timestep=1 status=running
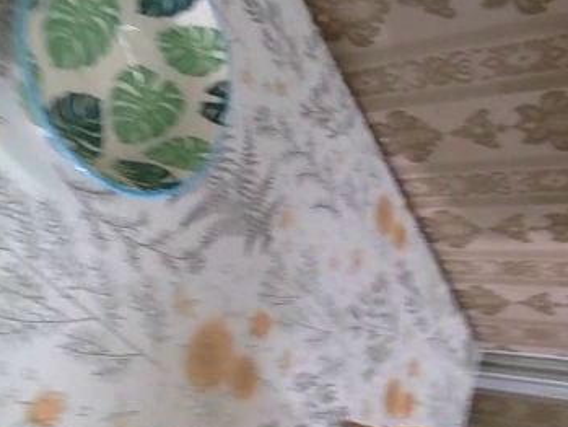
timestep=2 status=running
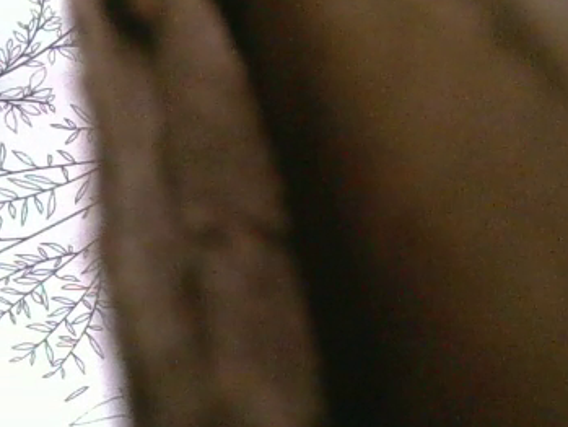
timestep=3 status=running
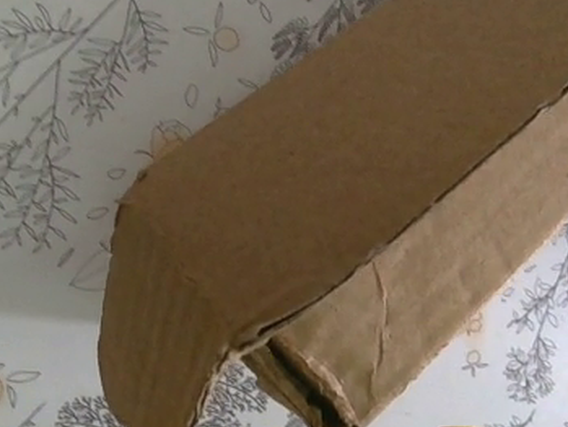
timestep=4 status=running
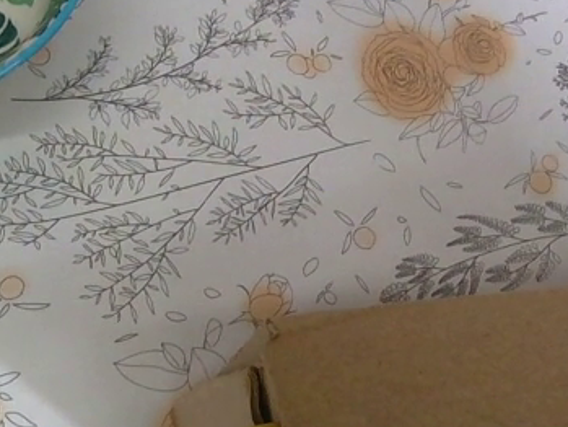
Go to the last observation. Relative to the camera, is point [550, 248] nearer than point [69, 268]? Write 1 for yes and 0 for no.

0

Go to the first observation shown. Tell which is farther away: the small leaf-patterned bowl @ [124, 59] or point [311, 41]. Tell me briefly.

Point [311, 41], it's more distant.

